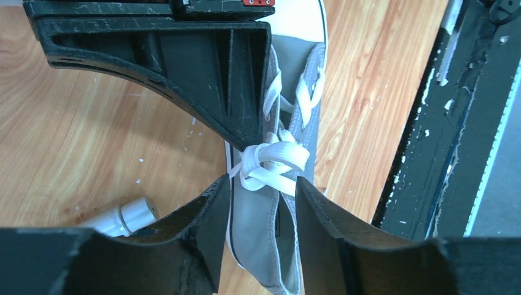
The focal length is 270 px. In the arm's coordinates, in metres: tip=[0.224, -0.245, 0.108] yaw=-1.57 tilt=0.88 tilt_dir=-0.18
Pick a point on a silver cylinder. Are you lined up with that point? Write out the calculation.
Silver cylinder: pixel (123, 216)
Spot straight below the gripper: (258, 178)
Gap right in the picture ~ -0.093 m
Gap up in the picture ~ -0.037 m
Picture right, in the arm's axes = (cos(yaw), sin(yaw)) = (cos(-1.57), sin(-1.57)) = (0.001, -1.000)
Picture up, in the arm's axes = (-sin(yaw), cos(yaw)) = (1.000, 0.001)
Move = gap right * picture right + gap up * picture up = -0.093 * (0.001, -1.000) + (-0.037) * (1.000, 0.001) = (-0.037, 0.093) m
Goal = tip + move = (0.224, -0.245) + (-0.037, 0.093) = (0.187, -0.152) m
Length of the move = sqrt((-0.037)**2 + 0.093**2) = 0.100 m
Lined up (within 0.02 m)? 0.100 >= 0.02, so no
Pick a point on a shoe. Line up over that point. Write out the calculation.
Shoe: pixel (270, 233)
Spot straight below the gripper: (258, 178)
Gap right in the picture ~ 0.019 m
Gap up in the picture ~ -0.050 m
Picture right, in the arm's axes = (cos(yaw), sin(yaw)) = (cos(-1.57), sin(-1.57)) = (0.001, -1.000)
Picture up, in the arm's axes = (-sin(yaw), cos(yaw)) = (1.000, 0.001)
Move = gap right * picture right + gap up * picture up = 0.019 * (0.001, -1.000) + (-0.050) * (1.000, 0.001) = (-0.050, -0.019) m
Goal = tip + move = (0.224, -0.245) + (-0.050, -0.019) = (0.174, -0.264) m
Length of the move = sqrt((-0.050)**2 + (-0.019)**2) = 0.053 m
Already lined up (within 0.02 m)? 0.053 >= 0.02, so no
